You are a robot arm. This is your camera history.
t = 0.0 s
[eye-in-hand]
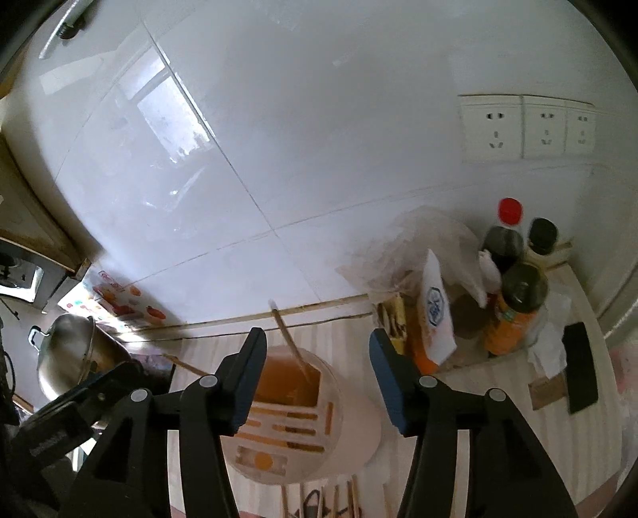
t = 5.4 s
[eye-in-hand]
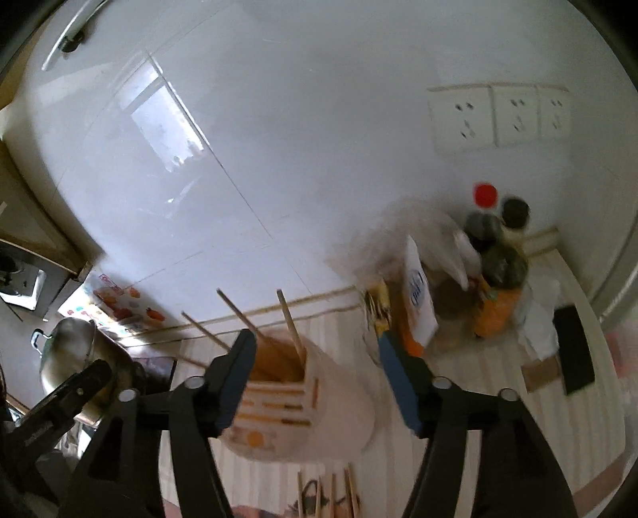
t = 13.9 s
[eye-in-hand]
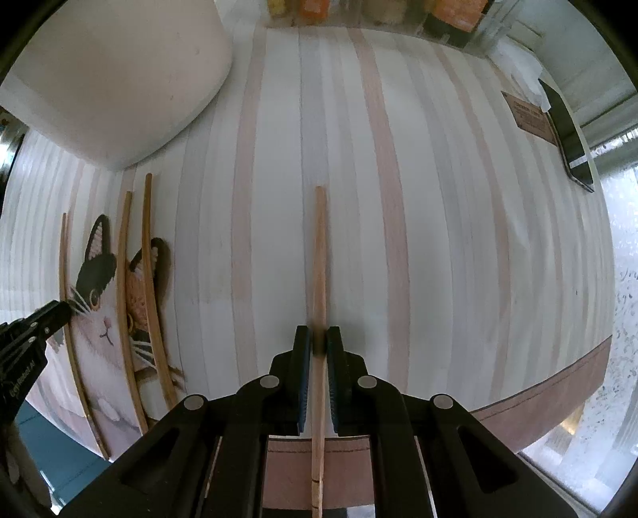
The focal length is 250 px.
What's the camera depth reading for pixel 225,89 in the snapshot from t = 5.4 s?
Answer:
about 20 cm
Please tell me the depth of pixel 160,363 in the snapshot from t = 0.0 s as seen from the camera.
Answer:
about 57 cm
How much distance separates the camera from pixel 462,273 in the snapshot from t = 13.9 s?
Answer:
about 13 cm
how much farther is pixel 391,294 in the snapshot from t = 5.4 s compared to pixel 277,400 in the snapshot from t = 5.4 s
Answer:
about 11 cm
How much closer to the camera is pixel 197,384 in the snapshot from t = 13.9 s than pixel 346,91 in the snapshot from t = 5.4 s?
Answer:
9 cm
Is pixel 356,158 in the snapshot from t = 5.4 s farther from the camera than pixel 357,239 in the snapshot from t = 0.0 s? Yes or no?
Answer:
no
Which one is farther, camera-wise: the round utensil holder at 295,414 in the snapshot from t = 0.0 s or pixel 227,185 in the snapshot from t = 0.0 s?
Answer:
pixel 227,185 in the snapshot from t = 0.0 s
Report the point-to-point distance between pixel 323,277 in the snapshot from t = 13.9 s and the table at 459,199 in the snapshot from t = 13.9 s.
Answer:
about 10 cm
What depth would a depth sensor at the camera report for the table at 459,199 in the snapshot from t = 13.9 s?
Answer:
about 13 cm
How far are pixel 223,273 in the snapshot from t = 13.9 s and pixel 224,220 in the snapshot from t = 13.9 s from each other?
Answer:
about 3 cm
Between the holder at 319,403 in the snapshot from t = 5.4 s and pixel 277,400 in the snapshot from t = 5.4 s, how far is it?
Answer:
about 4 cm
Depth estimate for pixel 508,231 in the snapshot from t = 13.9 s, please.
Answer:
about 13 cm
